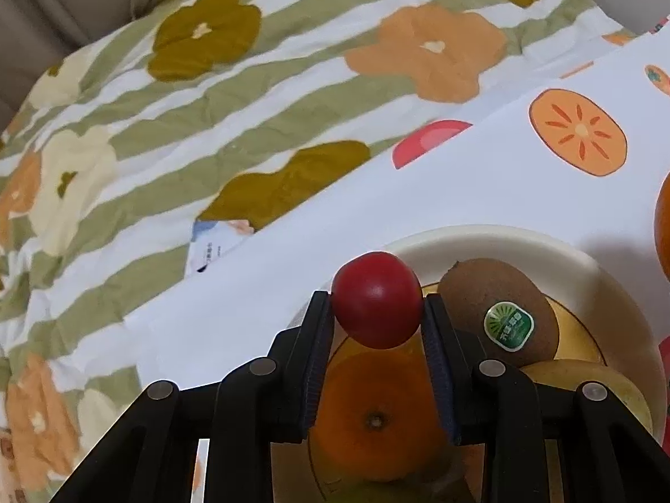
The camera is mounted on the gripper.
Which way would a fan aimed from the kiwi at the small red fruit located at (375, 294) push the air, left or right as seen by the camera? Left.
If a crop box centered on the kiwi were slid until it was centered on the mandarin located at (378, 427), would it slide left or right? Left.
